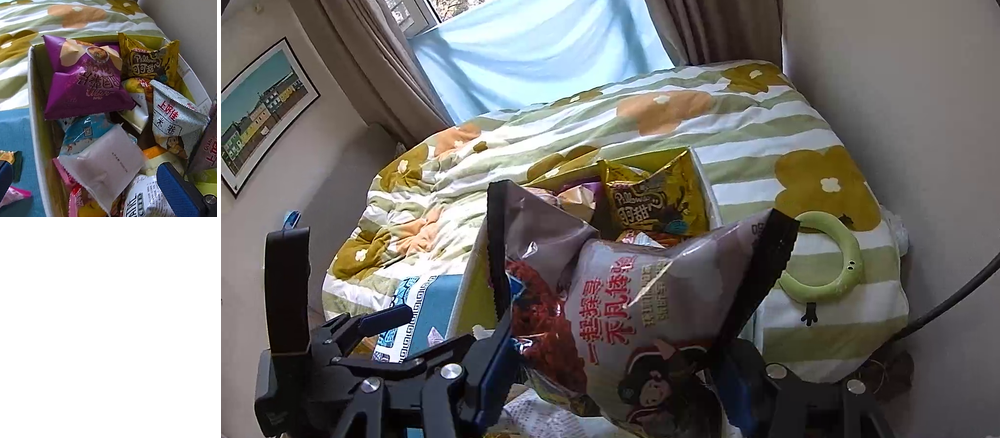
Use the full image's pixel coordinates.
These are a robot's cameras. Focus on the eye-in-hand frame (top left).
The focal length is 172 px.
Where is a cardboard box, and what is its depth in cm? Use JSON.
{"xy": [41, 166], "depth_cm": 15.2}
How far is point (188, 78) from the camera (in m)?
0.247
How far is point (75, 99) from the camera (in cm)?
21.2
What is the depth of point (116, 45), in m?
0.263
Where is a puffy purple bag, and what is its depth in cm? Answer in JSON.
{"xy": [83, 80], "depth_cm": 20.5}
